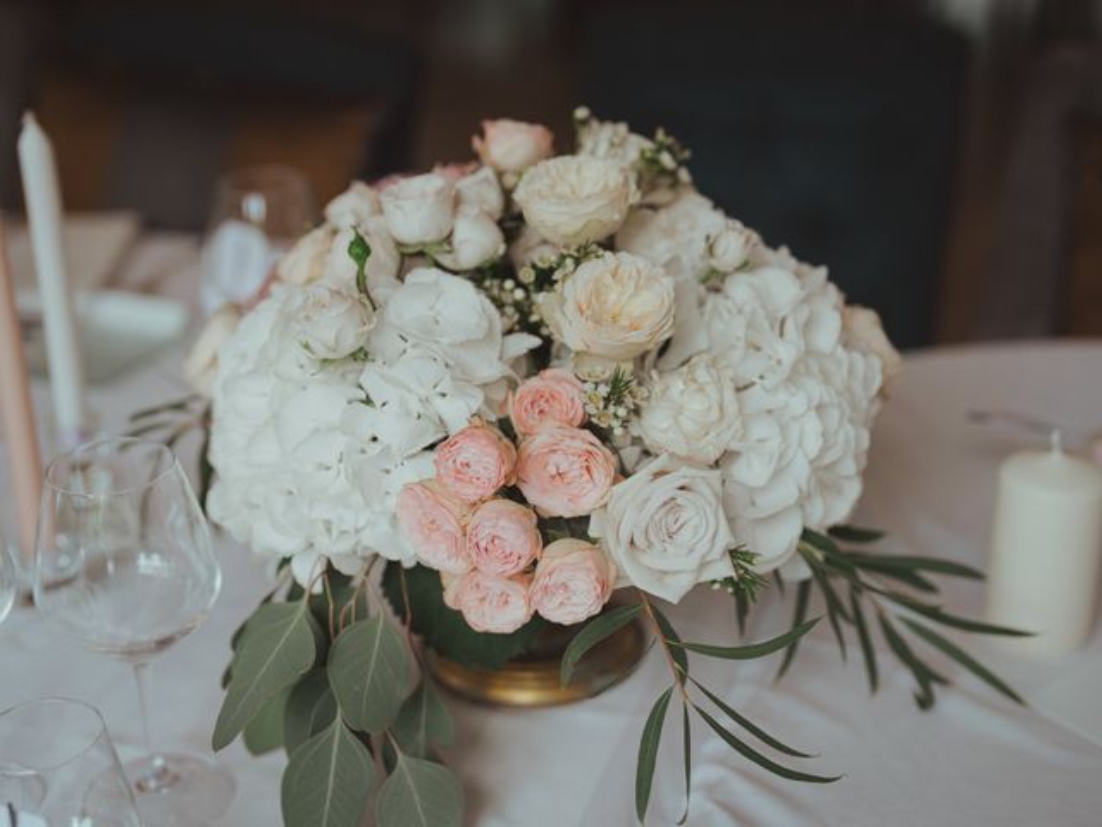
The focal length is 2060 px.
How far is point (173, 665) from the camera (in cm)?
127.8
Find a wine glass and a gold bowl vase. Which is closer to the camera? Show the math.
Wine glass: pixel (252, 230), depth ≈ 164.1 cm
Gold bowl vase: pixel (544, 669), depth ≈ 121.8 cm
Compare the depths: 121.8 < 164.1
Closer to the camera: gold bowl vase
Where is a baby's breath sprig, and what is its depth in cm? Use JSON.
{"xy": [613, 400], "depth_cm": 110.5}
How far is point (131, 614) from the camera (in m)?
1.157
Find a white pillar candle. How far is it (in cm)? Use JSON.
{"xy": [54, 281], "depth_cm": 137.9}
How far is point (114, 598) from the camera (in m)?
1.155
